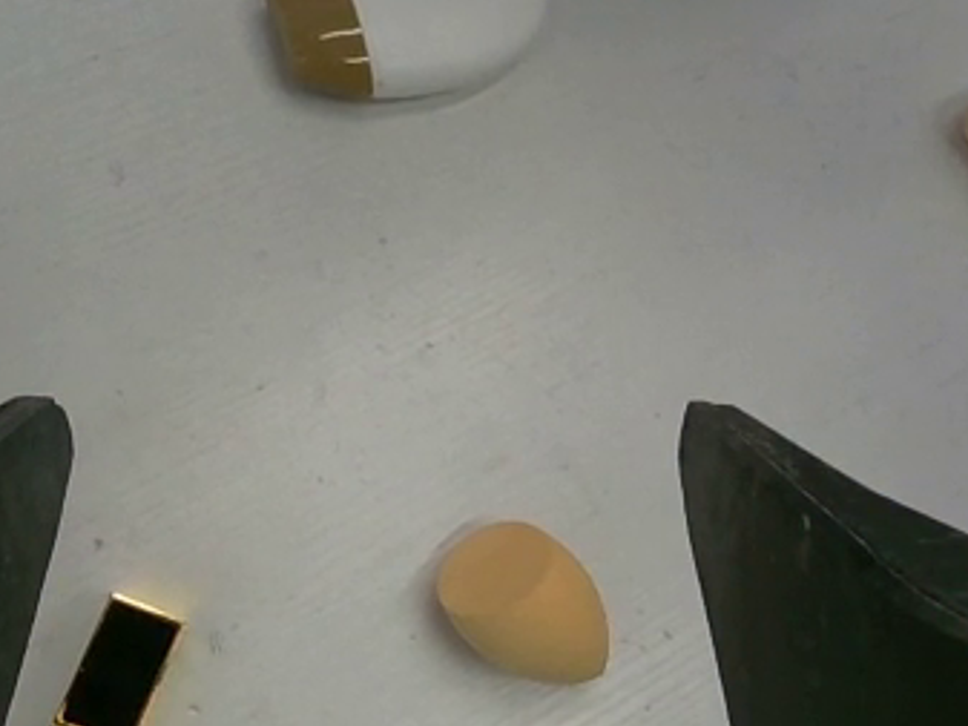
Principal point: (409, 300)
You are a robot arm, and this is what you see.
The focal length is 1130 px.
Give the tan egg-shaped sponge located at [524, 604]'s coordinates in the camera frame, in centimeters, with axes x right, y down, z forward. (3.2, 8.6, 31.8)
